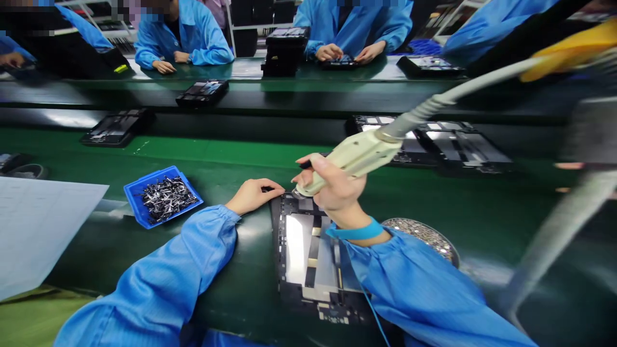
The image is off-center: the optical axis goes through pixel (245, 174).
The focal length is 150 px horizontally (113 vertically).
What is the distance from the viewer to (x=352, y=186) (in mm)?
159

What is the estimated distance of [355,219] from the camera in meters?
0.184

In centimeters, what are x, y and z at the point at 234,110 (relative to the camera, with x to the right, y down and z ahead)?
(-6.3, -47.0, 84.6)

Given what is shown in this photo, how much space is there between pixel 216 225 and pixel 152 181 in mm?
227

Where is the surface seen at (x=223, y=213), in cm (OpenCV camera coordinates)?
(-3.9, 9.2, 26.4)

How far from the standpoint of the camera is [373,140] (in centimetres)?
12.2

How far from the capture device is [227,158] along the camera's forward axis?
421 mm

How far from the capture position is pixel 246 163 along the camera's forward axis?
39.6 cm

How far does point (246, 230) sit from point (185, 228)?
5.05 inches

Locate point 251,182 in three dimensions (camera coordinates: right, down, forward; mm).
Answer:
(11, 24, 300)

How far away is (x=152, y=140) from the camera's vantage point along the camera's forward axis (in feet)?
1.702

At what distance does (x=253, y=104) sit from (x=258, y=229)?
85.2 centimetres

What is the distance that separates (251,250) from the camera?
303 millimetres

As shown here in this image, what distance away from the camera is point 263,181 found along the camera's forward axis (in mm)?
311

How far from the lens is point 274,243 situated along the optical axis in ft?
0.917
